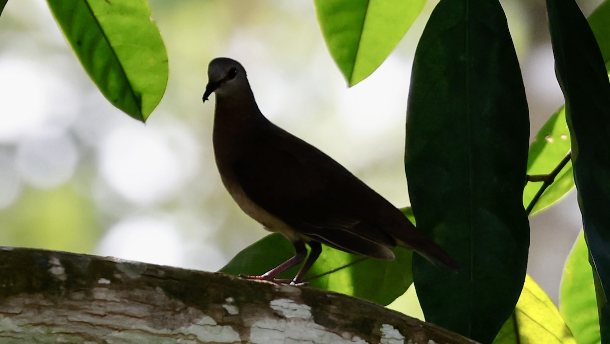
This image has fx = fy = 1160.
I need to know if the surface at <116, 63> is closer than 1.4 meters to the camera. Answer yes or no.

Yes.

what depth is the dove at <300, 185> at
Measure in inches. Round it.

36 inches.

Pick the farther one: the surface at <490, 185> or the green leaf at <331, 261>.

The green leaf at <331, 261>.

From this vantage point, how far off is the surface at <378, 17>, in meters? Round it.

0.95 meters.

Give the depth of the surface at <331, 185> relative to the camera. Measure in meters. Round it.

0.92 meters.

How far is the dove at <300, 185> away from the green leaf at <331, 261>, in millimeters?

69 millimeters.

